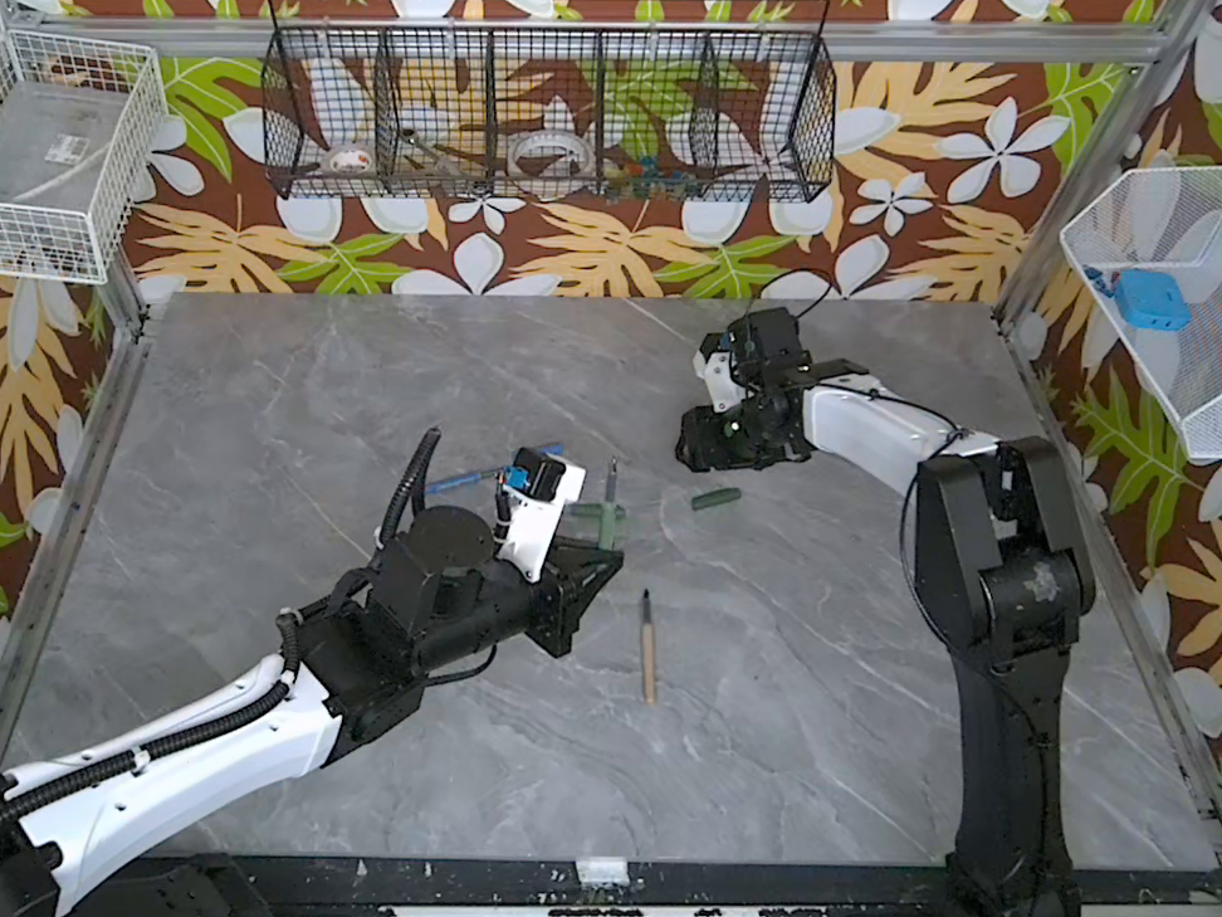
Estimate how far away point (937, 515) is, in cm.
60.1
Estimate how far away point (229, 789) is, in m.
0.518
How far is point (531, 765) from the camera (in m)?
0.861
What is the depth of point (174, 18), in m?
0.943
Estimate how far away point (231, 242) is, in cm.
118.8
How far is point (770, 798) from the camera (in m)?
0.845
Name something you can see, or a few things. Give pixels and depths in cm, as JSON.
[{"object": "blue object in basket", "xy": [1153, 300], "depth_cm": 87.2}, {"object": "black wire basket", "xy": [389, 94], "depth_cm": 98.6}, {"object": "white wire basket", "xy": [28, 154], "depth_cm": 87.4}]
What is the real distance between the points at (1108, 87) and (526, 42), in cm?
64.4
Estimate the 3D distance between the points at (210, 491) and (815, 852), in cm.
72.6
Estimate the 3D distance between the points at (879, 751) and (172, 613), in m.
0.718
